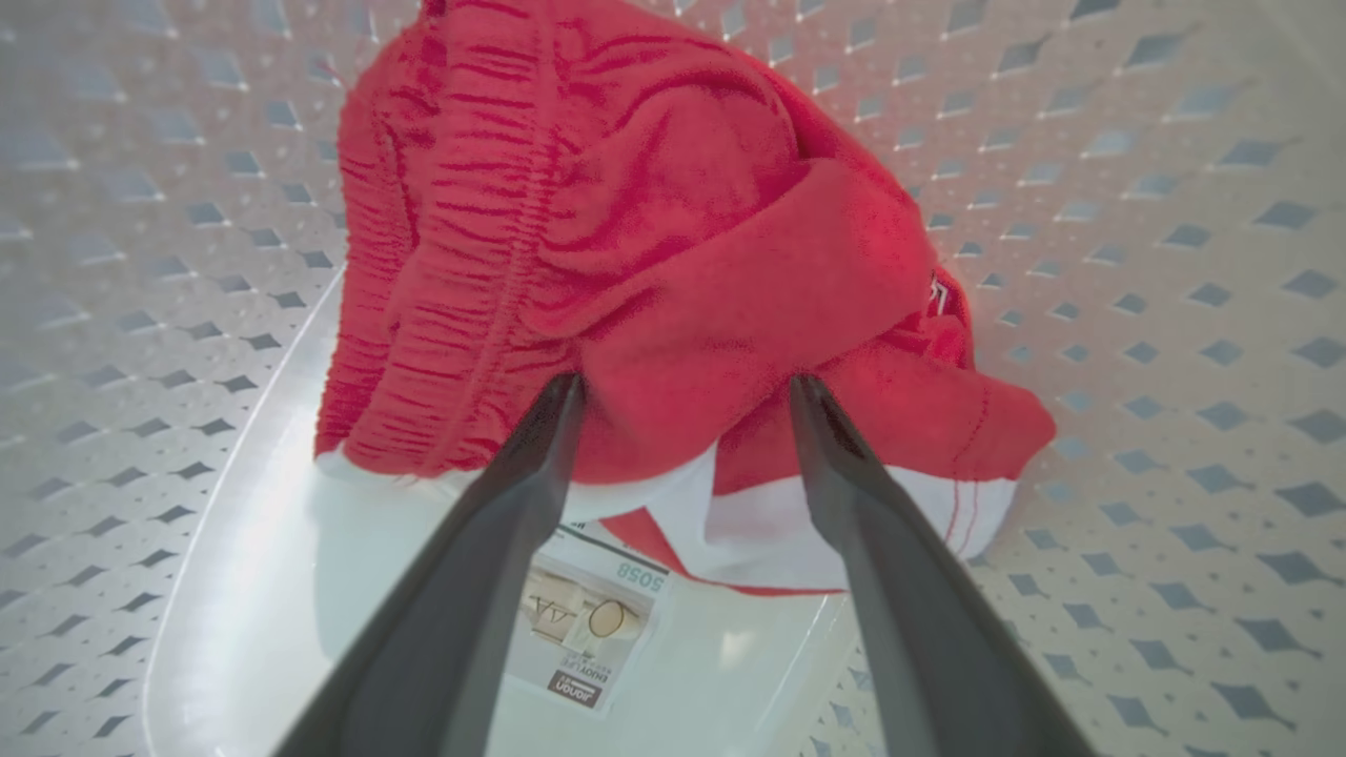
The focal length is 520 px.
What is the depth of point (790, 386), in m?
0.11
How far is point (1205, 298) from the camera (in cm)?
9.9
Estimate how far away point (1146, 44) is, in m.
0.08
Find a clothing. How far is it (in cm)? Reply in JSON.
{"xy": [628, 224], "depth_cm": 9.8}
